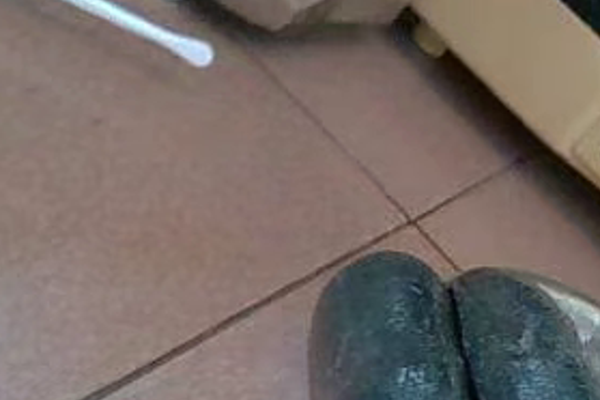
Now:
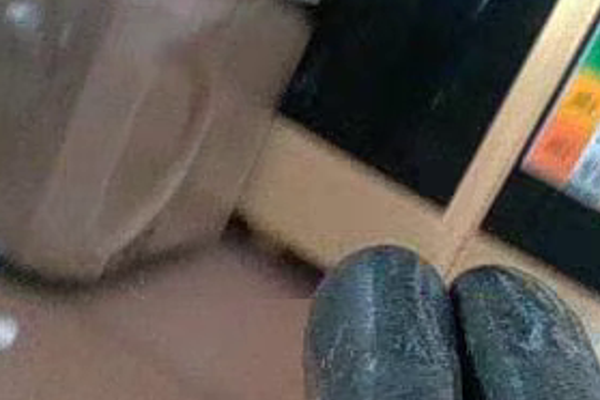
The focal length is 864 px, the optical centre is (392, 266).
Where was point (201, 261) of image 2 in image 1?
[369, 43]
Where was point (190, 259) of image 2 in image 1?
[357, 40]
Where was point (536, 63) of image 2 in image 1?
out of view
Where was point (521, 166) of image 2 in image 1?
out of view
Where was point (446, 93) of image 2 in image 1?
out of view
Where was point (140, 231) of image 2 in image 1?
out of view
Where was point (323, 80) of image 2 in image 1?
out of view
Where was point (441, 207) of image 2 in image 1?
out of view
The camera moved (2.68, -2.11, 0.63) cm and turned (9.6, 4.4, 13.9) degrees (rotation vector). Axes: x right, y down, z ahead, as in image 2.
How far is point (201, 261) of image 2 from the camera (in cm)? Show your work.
Same point in image 1: (369, 43)
Lens distortion: small
Without the rotation = (369, 43) rotated by (-9.6, -4.4, -13.9) degrees = (270, 210)
Shift in x = 270 - 201 = 69 px
Pixels from centre = 270 - 392 = -122 px
Depth = (focal length * move right - pixels from centre * move ahead) / shift = (864 * 2.68 - (-122) * 0.63) / 69 = (2315.52 - (-76.86)) / 69 = 2392.38 / 69 = 34.7 cm
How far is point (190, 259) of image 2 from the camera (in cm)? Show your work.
Same point in image 1: (357, 40)
Lens distortion: small
Without the rotation = (357, 40) rotated by (-9.6, -4.4, -13.9) degrees = (257, 210)
Shift in x = 257 - 190 = 67 px
Pixels from centre = 257 - 392 = -135 px
Depth = (focal length * move right - pixels from centre * move ahead) / shift = (864 * 2.68 - (-135) * 0.63) / 67 = (2315.52 - (-85.05)) / 67 = 2400.57 / 67 = 35.8 cm
